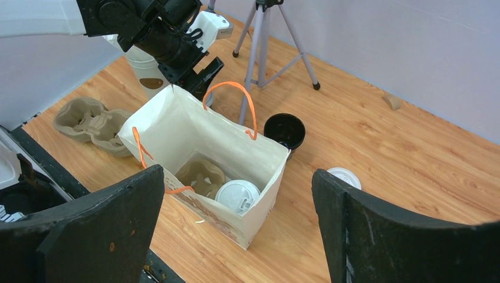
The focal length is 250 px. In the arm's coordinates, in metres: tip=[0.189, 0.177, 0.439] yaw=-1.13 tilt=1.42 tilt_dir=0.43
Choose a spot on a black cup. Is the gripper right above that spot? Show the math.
Black cup: at (283, 127)
Going straight down, the gripper lands at: (243, 256)
Gap right in the picture ≈ 0.090 m
Gap up in the picture ≈ 0.264 m
Picture right, in the arm's axes = (cos(yaw), sin(yaw)) = (cos(-1.13), sin(-1.13)) = (0.427, -0.904)
Picture up, in the arm's axes = (-sin(yaw), cos(yaw)) = (0.904, 0.427)
Move = gap right × picture right + gap up × picture up = 0.090 × (0.427, -0.904) + 0.264 × (0.904, 0.427) = (0.277, 0.031) m
New position = tip + move = (0.189, 0.177) + (0.277, 0.031) = (0.466, 0.208) m
Length of the move = √(0.277² + 0.031²) = 0.279 m
Lined up (within 0.02 m)? 0.279 ≥ 0.02, so no
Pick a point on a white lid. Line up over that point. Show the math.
White lid: at (236, 196)
Going straight down, the gripper lands at: (243, 256)
Gap right in the picture ≈ -0.014 m
Gap up in the picture ≈ 0.090 m
Picture right, in the arm's axes = (cos(yaw), sin(yaw)) = (cos(-1.13), sin(-1.13)) = (0.427, -0.904)
Picture up, in the arm's axes = (-sin(yaw), cos(yaw)) = (0.904, 0.427)
Move = gap right × picture right + gap up × picture up = -0.014 × (0.427, -0.904) + 0.090 × (0.904, 0.427) = (0.075, 0.051) m
New position = tip + move = (0.189, 0.177) + (0.075, 0.051) = (0.264, 0.228) m
Length of the move = √(0.075² + 0.051²) = 0.091 m
Lined up already (within 0.02 m)? 0.091 ≥ 0.02, so no
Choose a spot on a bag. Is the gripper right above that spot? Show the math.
Bag: at (181, 132)
Going straight down, the gripper lands at: (243, 256)
Gap right in the picture ≈ -0.115 m
Gap up in the picture ≈ 0.192 m
Picture right, in the arm's axes = (cos(yaw), sin(yaw)) = (cos(-1.13), sin(-1.13)) = (0.427, -0.904)
Picture up, in the arm's axes = (-sin(yaw), cos(yaw)) = (0.904, 0.427)
Move = gap right × picture right + gap up × picture up = -0.115 × (0.427, -0.904) + 0.192 × (0.904, 0.427) = (0.124, 0.186) m
New position = tip + move = (0.189, 0.177) + (0.124, 0.186) = (0.313, 0.363) m
Length of the move = √(0.124² + 0.186²) = 0.224 m
Lined up (within 0.02 m)? 0.224 ≥ 0.02, so no
